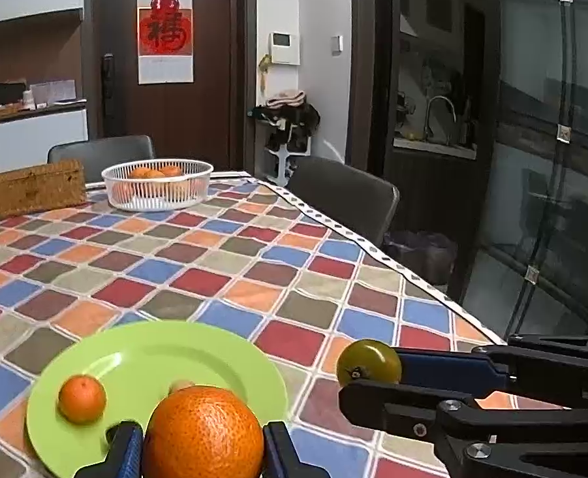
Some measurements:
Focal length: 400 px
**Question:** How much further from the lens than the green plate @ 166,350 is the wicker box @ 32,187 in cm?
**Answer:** by 42 centimeters

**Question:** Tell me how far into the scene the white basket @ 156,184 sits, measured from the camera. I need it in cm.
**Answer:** About 84 centimeters from the camera.

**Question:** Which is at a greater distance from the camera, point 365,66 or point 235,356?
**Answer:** Point 365,66 is farther.

